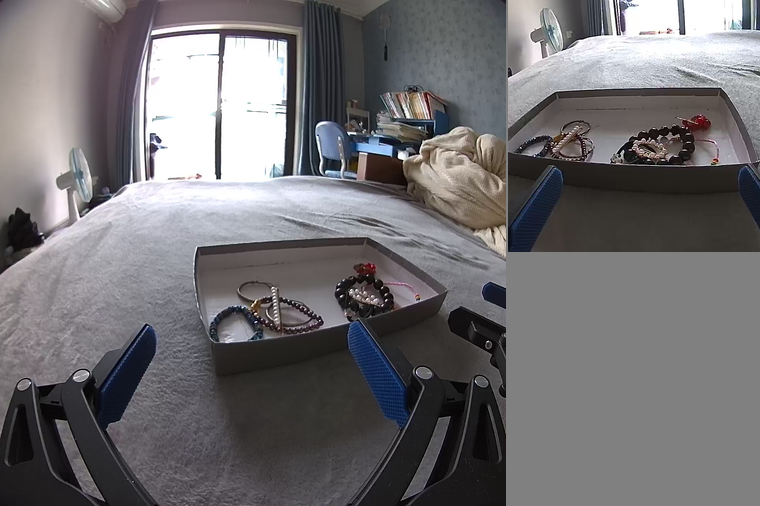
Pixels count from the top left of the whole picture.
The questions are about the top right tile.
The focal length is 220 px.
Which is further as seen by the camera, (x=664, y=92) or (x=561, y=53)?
(x=561, y=53)

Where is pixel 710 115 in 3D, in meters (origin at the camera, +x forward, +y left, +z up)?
(0.323, -0.117, 0.014)

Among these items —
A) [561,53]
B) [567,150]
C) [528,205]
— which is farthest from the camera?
[561,53]

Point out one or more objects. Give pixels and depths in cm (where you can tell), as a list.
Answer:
- blue bead bracelet [531, 142]
- shallow grey cardboard tray [614, 180]: 20.4 cm
- red ornament [699, 122]: 29.0 cm
- pearl clip [566, 139]: 29.1 cm

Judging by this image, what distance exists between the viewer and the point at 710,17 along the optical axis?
2.365 metres

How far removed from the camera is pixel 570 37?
2368 millimetres

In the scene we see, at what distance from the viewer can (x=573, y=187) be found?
8.64 inches

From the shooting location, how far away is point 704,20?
2421 mm

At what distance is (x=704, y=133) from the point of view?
28.8 cm

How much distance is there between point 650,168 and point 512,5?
198.2 centimetres

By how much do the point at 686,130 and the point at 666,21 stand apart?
282.7 cm

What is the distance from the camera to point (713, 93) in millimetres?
337

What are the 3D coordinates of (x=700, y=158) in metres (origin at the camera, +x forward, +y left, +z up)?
(0.243, -0.075, -0.038)

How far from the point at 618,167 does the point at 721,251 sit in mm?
113

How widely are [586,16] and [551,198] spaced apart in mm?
2735

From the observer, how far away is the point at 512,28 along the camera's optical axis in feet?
5.088

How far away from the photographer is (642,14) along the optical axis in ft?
9.222

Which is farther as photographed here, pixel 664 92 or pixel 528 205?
pixel 664 92
